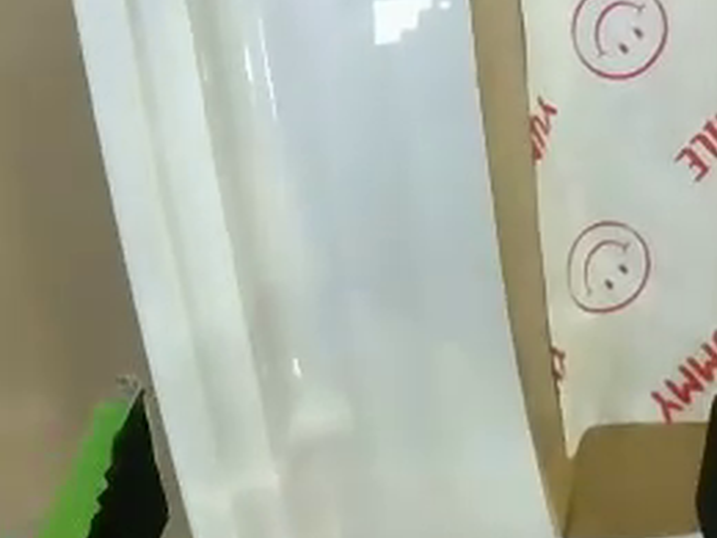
Distance of pixel (x=268, y=470) from the lens? No need to be exact. Tell me briefly.
Answer:
Roughly 8 in.
How far is pixel (x=588, y=233) to pixel (x=268, y=470)? No need to be exact. Tell me briefly.
Answer:
Close to 3 in.
Looking at this photo, what's the depth of pixel (x=588, y=233)? No need to be exact. Answer in a sentence.
Answer:
The camera is 7 in from pixel (x=588, y=233).
Which is the closer of the two, pixel (x=147, y=177) or pixel (x=392, y=442)? Tell me briefly.
Answer:
Pixel (x=147, y=177), by the look of it.
